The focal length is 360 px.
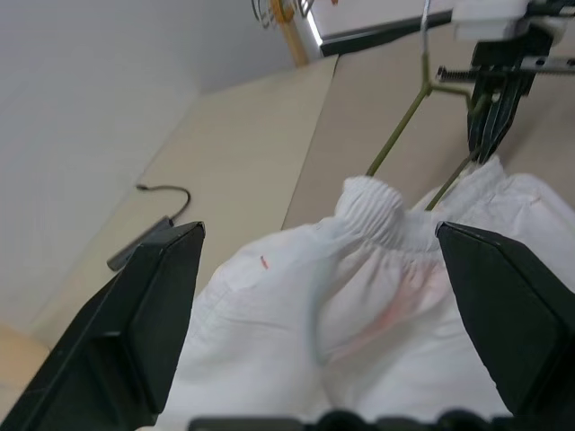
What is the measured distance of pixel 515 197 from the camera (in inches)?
12.03

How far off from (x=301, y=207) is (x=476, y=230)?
380mm

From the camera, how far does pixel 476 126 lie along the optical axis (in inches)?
13.20

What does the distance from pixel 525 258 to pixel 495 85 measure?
296mm

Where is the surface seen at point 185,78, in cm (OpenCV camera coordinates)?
(-24.8, -34.2, 86.6)

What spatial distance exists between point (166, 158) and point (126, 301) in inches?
29.56

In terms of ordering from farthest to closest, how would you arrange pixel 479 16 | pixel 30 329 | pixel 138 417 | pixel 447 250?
pixel 30 329, pixel 479 16, pixel 447 250, pixel 138 417

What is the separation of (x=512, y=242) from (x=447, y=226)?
0.075ft

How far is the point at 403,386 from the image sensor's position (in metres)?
0.265

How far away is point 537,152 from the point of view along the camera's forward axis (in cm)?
35.6

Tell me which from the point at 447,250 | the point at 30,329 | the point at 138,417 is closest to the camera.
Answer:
the point at 138,417

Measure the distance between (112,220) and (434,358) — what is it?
60.8 centimetres

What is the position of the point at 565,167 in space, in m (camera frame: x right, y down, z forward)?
(0.268, -0.048, 0.333)

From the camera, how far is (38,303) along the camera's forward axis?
21.69 inches

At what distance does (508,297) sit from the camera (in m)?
0.073

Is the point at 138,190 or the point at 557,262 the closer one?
the point at 557,262

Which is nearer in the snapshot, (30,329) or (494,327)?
(494,327)

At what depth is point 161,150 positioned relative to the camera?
0.790 metres

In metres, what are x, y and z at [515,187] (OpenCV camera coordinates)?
(0.204, -0.027, 0.310)

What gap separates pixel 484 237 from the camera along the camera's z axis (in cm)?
8.5

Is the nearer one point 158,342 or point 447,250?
point 158,342

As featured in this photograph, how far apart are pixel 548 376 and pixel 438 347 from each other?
0.227 metres

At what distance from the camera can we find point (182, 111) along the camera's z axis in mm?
852
